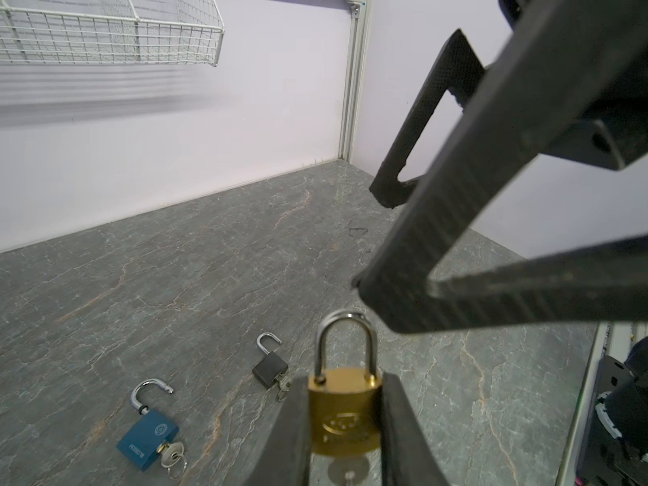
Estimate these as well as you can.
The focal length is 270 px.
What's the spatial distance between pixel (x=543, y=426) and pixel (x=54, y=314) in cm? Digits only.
62.7
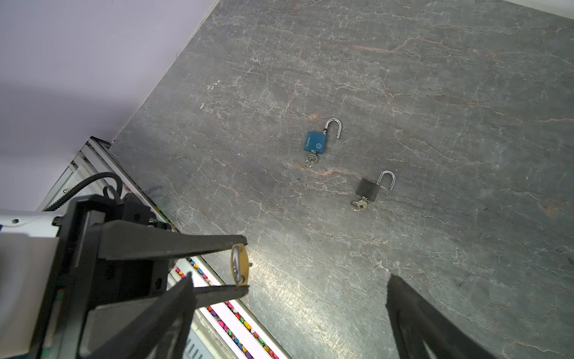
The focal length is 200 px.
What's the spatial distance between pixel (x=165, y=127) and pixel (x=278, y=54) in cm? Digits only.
32.0
